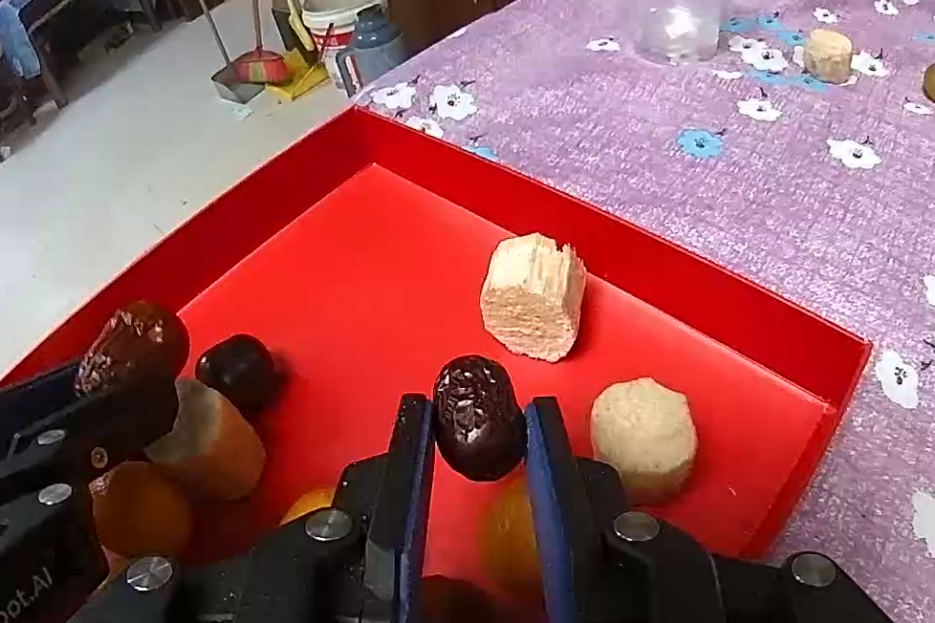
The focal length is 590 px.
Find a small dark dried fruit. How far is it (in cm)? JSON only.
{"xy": [482, 430], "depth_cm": 11.3}
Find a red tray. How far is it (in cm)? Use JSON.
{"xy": [349, 253], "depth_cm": 24.2}
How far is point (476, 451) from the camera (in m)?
0.112
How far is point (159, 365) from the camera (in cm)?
14.8
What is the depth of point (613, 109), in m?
0.284
